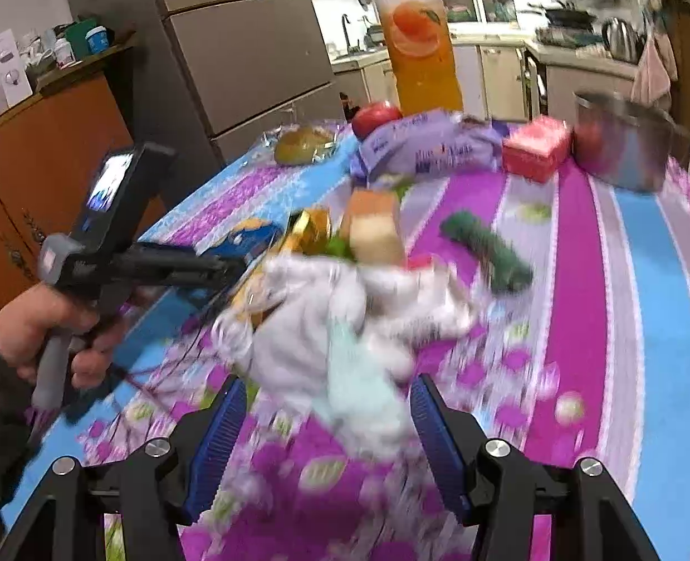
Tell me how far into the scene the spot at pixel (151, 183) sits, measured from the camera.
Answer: It's roughly 20.1 centimetres from the lens.
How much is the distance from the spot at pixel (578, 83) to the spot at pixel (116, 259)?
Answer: About 152.0 centimetres.
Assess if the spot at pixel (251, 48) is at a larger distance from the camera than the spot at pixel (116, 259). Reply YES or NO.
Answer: YES
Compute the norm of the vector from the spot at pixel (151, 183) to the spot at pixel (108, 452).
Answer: Approximately 19.9 centimetres.
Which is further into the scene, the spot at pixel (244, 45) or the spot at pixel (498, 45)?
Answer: The spot at pixel (498, 45), by depth.
